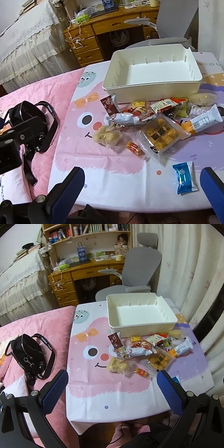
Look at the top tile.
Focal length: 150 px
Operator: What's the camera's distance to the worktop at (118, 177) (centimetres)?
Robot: 36.3 cm
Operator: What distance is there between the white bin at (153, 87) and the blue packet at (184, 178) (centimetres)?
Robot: 27.0 cm
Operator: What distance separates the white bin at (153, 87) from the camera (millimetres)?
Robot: 416 mm
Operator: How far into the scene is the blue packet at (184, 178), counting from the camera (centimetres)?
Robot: 28.0 cm
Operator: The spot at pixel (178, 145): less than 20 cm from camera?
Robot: no
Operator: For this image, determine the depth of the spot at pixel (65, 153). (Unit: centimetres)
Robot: 47.2 cm
